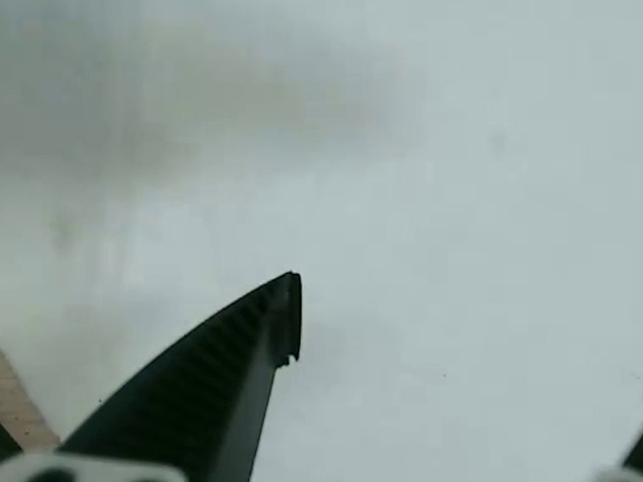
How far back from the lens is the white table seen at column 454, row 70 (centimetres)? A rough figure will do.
17
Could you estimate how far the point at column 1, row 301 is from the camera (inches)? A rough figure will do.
6
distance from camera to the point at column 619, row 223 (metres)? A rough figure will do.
0.21
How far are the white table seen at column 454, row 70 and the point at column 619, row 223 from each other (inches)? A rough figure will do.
4
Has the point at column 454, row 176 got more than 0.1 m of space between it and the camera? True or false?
True
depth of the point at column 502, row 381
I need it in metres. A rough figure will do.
0.22
